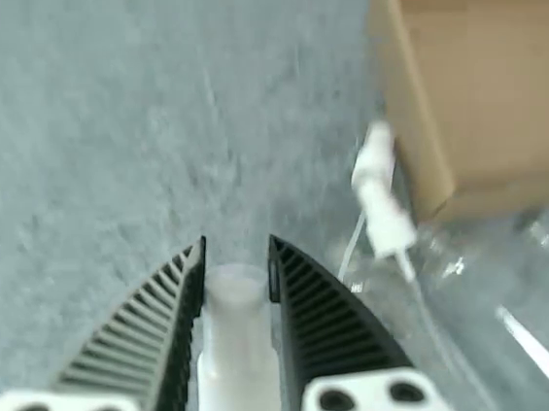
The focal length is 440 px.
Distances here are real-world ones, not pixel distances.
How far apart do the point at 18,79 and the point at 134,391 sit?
328 mm

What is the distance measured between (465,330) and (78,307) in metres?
0.224

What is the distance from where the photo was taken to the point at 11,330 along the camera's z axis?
260 millimetres

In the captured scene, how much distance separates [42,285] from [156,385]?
0.225 meters

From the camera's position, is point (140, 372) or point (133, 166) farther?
point (133, 166)

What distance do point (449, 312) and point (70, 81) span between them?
0.303m

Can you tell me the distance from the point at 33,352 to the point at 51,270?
1.90 inches

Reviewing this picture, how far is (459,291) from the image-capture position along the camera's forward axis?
9.93 inches

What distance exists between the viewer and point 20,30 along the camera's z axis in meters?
0.349

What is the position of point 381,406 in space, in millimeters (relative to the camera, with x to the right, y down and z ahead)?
(17, 33, 73)

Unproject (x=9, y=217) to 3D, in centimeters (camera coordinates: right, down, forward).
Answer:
(-17.5, 0.8, 28.6)

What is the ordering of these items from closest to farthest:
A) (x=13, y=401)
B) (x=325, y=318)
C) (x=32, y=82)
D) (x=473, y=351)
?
(x=13, y=401) < (x=325, y=318) < (x=473, y=351) < (x=32, y=82)

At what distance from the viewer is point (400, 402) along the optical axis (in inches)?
2.98

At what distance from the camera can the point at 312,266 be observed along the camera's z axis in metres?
0.120

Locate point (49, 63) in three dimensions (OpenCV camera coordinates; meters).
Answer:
(-0.173, -0.109, 0.333)

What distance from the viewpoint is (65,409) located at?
0.070m

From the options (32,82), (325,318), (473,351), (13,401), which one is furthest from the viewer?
(32,82)

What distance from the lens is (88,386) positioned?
0.080 meters

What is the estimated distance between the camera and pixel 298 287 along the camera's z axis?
11.2cm

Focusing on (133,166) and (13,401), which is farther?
(133,166)

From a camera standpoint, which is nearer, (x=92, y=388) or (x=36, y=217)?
(x=92, y=388)

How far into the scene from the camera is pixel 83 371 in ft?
0.275

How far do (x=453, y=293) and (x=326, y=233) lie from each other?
0.257 ft
